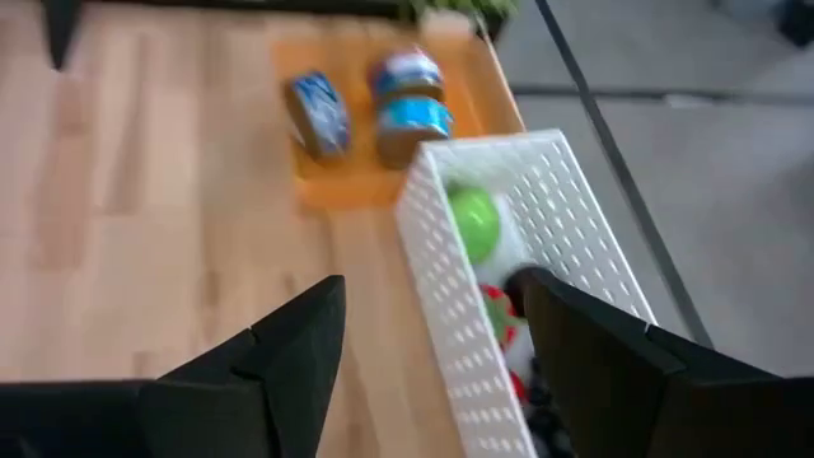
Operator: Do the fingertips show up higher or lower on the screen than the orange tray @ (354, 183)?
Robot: lower
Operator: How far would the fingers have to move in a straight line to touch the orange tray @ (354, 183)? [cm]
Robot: 28.5 centimeters
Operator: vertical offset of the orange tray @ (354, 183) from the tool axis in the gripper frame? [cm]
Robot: down: 4.3 centimeters
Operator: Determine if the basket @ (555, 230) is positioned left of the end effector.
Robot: no
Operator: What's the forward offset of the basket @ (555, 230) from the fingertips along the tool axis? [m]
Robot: 0.286 meters
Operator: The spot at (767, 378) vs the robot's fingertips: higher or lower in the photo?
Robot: lower
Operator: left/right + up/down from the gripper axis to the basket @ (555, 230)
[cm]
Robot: right: 13.7 centimeters; down: 9.3 centimeters
